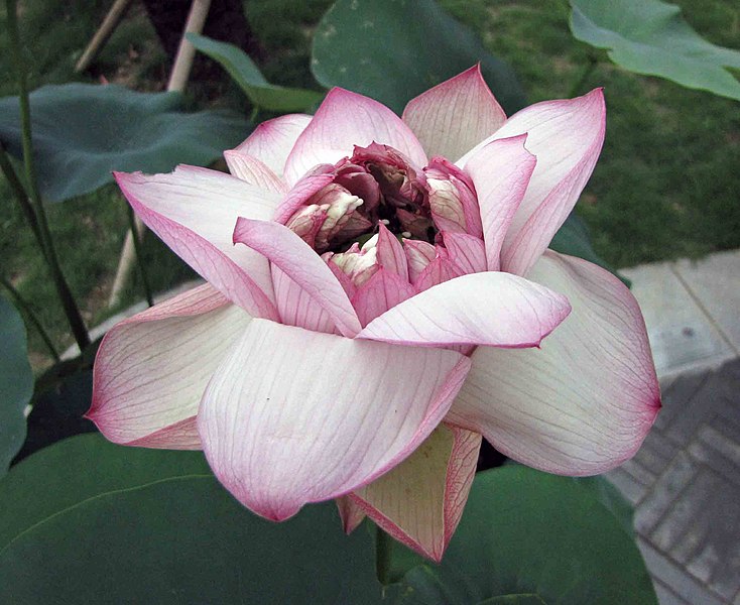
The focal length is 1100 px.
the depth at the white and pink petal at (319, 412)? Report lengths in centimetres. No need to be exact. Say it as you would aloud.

Thirty-seven centimetres.

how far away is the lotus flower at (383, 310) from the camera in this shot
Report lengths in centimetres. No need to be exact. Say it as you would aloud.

Thirty-nine centimetres.

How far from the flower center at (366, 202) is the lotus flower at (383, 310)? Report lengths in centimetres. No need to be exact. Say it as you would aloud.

Six centimetres.

